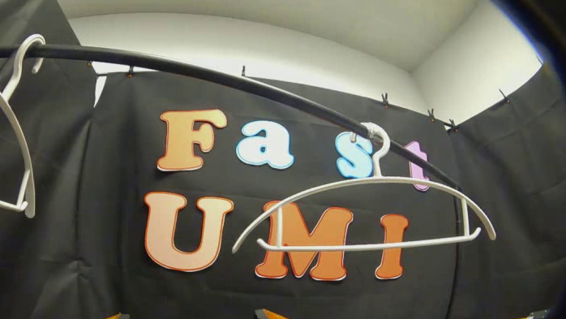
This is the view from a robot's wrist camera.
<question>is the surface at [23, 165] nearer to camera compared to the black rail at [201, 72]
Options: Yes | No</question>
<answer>No</answer>
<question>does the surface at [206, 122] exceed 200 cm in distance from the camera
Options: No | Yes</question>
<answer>No</answer>
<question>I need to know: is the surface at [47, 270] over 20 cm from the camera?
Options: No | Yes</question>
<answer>Yes</answer>
